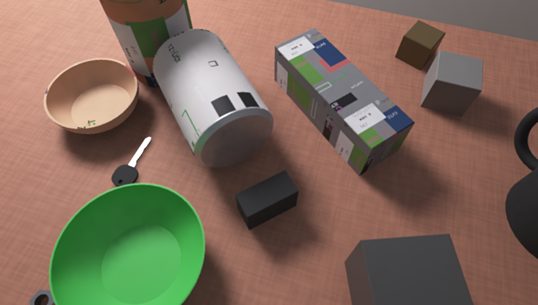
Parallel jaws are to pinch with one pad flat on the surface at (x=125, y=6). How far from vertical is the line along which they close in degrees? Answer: 90°.
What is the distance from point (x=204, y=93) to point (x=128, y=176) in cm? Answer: 11.0 centimetres.
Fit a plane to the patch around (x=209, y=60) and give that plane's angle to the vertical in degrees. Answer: 79°.
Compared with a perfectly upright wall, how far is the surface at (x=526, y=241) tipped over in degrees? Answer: 0°.
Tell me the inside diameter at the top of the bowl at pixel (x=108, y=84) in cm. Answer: 8.3 centimetres.
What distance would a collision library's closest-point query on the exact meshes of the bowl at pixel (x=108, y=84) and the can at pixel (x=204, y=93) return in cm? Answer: 1.9 centimetres.
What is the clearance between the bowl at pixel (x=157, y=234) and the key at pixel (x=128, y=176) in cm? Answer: 2.6 centimetres.
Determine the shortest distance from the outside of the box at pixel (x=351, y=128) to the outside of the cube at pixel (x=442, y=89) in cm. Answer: 5.7 centimetres.
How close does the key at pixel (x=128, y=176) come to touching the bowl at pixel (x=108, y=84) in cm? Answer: 2.6 centimetres.
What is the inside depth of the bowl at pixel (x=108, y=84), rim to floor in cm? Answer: 2.4 centimetres.
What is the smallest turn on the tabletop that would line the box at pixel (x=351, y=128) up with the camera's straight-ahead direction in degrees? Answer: 33°.
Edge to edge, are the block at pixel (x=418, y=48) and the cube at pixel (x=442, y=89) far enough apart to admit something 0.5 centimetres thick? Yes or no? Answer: Yes.
